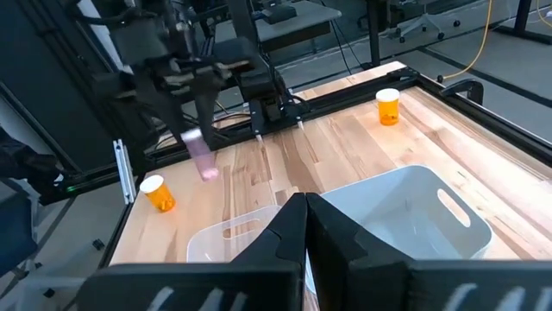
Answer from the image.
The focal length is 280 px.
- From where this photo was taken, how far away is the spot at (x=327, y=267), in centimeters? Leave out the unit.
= 7.3
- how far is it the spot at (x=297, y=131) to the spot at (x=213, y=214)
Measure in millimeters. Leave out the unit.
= 282
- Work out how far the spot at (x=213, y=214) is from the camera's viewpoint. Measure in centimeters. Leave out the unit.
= 51.9
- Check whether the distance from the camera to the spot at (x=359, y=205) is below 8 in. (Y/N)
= N
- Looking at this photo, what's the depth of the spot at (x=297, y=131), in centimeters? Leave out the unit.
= 67.7
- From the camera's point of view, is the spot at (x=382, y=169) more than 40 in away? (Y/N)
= N
